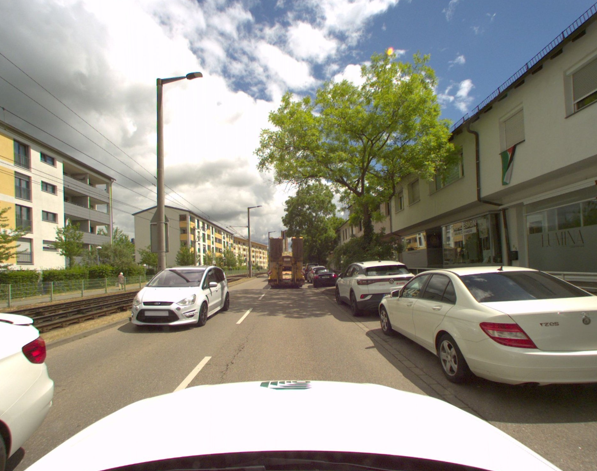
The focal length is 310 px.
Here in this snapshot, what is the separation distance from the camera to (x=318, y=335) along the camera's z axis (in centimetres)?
661

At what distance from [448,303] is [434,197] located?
1331 cm

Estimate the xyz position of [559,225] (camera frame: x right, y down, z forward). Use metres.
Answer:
(8.62, -0.27, 10.88)

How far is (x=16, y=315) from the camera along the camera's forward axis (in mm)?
2510

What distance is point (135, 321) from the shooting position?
23.1 ft

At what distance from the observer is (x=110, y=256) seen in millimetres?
31183

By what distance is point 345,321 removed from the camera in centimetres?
828

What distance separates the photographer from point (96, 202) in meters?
37.1

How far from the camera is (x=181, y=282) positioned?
917 centimetres

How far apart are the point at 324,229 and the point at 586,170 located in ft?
117

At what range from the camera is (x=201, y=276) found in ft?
30.5

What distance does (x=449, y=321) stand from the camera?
12.9 ft

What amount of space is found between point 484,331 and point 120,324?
8.35m

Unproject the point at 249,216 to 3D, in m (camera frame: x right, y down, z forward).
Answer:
(-6.89, -2.43, 42.06)

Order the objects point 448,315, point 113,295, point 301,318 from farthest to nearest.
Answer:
point 113,295 > point 301,318 > point 448,315

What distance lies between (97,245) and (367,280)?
33141 millimetres

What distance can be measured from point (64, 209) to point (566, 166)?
124ft

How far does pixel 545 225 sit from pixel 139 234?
2651 inches

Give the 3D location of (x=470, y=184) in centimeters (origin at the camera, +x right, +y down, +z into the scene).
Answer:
(692, -199, 1319)

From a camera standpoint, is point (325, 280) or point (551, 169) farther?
point (325, 280)

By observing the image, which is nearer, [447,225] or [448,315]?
[448,315]

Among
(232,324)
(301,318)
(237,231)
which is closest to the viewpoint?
(232,324)

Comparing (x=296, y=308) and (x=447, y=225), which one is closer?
(x=296, y=308)
